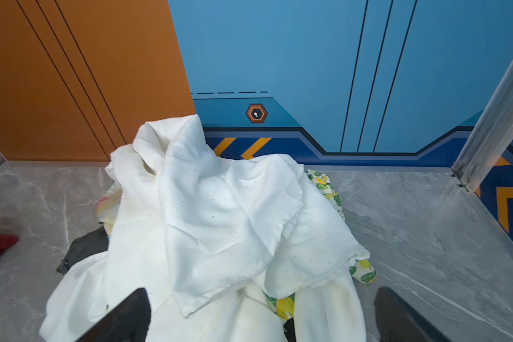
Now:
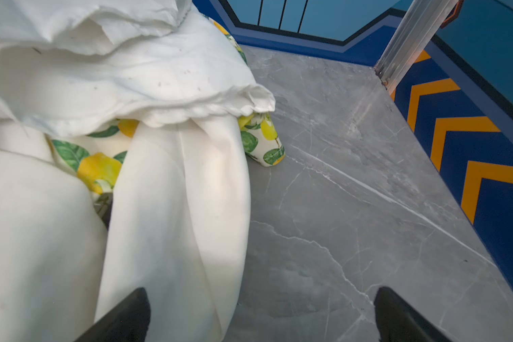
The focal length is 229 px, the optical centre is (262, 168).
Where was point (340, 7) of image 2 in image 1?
[408, 132]
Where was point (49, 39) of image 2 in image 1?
[273, 255]
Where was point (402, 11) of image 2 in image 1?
[470, 126]
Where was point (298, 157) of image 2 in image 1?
[387, 273]
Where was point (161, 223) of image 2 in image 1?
[318, 341]
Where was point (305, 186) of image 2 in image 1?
hidden
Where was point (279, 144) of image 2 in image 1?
[372, 270]
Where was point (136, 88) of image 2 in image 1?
[300, 265]
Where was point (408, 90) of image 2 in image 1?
[493, 190]
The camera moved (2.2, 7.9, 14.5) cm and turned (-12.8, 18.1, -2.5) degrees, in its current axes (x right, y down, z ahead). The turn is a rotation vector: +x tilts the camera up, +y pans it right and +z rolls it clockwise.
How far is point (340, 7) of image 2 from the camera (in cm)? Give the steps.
In image 1: (408, 132)
Lens distortion: small, but non-square pixels can throw off triangulation
Depth ≈ 38.4 cm
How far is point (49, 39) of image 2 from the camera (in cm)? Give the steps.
In image 1: (273, 255)
Lens distortion: small, but non-square pixels can throw off triangulation
Depth ≈ 9.5 cm
